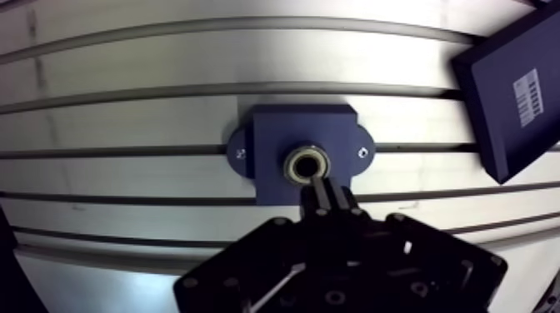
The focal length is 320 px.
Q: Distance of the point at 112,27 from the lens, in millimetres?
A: It's roughly 213 mm from the lens.
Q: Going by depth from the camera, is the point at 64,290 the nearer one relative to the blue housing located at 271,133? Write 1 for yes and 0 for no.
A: 0
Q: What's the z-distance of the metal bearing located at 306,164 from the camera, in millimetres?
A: Approximately 236 mm.
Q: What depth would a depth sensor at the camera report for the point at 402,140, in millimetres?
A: Approximately 256 mm.
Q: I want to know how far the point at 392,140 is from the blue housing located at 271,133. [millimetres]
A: Approximately 107 mm.
